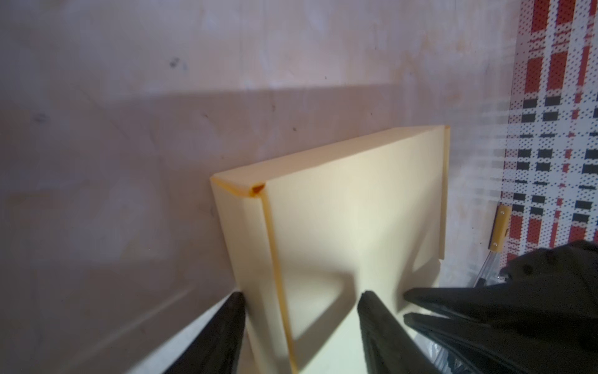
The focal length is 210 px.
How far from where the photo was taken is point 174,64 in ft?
0.253

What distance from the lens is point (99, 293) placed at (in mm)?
73

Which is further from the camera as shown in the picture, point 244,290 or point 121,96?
point 244,290

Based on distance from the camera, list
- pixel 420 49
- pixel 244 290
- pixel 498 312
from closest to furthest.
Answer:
pixel 244 290
pixel 498 312
pixel 420 49

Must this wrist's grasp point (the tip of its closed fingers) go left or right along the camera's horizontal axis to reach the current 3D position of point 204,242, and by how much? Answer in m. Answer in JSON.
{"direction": "left", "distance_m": 0.043}

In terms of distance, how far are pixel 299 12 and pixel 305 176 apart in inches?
3.34

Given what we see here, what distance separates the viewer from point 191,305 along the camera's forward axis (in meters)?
0.093

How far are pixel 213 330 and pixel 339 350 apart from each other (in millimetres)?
61

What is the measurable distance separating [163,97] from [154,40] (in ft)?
0.057

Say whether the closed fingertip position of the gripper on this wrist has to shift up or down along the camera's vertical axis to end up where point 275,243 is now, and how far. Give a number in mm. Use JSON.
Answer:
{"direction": "up", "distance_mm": 32}

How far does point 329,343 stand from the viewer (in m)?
0.093

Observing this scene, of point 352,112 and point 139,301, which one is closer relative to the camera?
point 139,301

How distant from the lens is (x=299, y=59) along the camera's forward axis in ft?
0.361

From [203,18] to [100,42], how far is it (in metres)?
0.035

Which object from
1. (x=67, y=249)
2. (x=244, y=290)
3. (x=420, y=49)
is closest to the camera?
(x=67, y=249)

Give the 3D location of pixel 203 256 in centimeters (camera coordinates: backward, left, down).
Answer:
(-9.4, 4.4, 3.0)

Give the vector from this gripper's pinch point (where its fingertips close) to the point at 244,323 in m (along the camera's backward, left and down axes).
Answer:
(-0.002, 0.026, 0.009)

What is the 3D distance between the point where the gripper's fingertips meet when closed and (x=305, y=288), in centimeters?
1.9

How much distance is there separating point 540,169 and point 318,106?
68.1 cm

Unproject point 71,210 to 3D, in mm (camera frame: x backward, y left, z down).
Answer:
(-66, 73, 7)

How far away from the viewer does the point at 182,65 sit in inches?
3.10

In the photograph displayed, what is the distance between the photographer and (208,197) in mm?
91

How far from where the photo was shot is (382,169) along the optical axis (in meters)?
0.102

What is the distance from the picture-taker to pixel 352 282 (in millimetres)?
98

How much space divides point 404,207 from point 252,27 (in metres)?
0.114

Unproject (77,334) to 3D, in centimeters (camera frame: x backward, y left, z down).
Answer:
(-7.1, 7.6, 4.7)

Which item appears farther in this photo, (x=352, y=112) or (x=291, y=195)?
(x=352, y=112)
